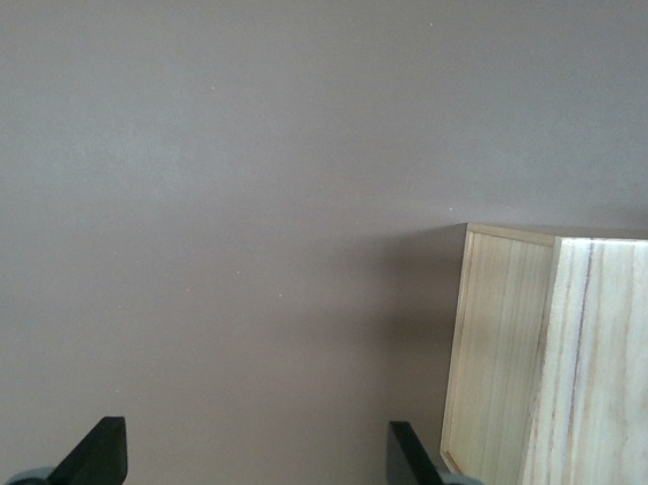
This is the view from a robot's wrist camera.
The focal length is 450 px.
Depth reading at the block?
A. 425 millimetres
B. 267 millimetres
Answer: A.
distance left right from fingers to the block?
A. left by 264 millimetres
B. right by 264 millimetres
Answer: B.
